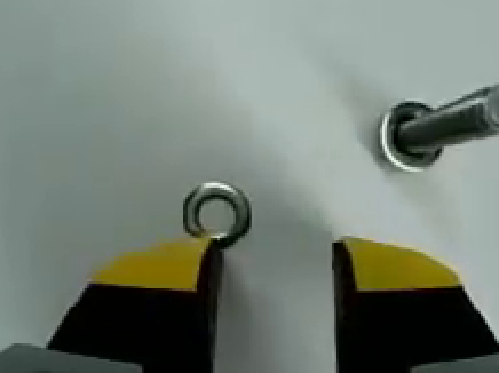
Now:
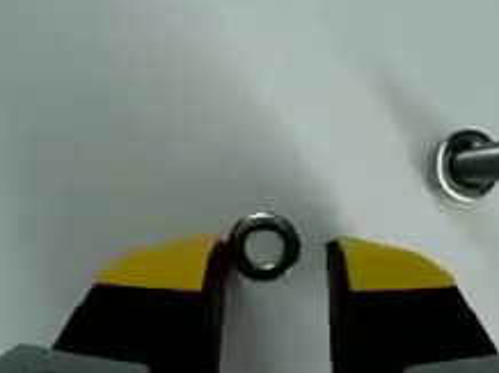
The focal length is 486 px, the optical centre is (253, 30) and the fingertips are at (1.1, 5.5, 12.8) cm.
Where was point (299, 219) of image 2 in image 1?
[254, 194]
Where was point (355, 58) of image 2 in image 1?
[306, 39]
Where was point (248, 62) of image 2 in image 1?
[203, 44]
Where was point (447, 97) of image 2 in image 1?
[397, 77]
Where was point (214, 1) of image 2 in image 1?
out of view
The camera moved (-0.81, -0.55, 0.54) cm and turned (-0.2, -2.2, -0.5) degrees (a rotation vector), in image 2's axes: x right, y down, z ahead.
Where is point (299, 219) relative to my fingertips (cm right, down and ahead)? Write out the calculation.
In image 1: (254, 194)
Lens distortion: too large to triangulate
Depth by eye ≈ 12.8 cm
Right of the camera ≈ 1.3 cm
Down from the camera ≈ 5.3 cm
Offset = (right, down, depth) - fingertips = (1.3, 5.3, 12.8) - (1.1, 5.5, 12.8) = (0.2, -0.2, 0.0) cm
If I closed now, would that point be between the fingertips? yes
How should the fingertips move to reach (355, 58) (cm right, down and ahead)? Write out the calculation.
In image 1: (306, 39)
Lens distortion: small
Without the rotation = (306, 39) rotated by (0.2, 2.2, 0.5) degrees = (325, 38)
Disparity in x = 325 - 355 = -30 px
Pixels from centre = 325 - 253 = 72 px
Depth = (focal length * move right - pixels from centre * move ahead) / disparity = (486 * (-0.81) - 72 * 0.54) / (-30) = (-393.66 - 38.88) / (-30) = -432.54 / (-30) = 14.4 cm
Right of the camera = (x - centre x) * depth / focal length = (355 - 253) * 14.4 / 486 = 3.0 cm
Down from the camera = (y - centre y) * depth / focal length = (58 - 30) * 14.4 / 486 = 0.8 cm
Offset = (right, down, depth) - fingertips = (3.0, 0.8, 14.4) - (1.1, 5.5, 12.8) = (1.9, -4.7, 1.6) cm
If I closed now, would that point be between the fingertips? no
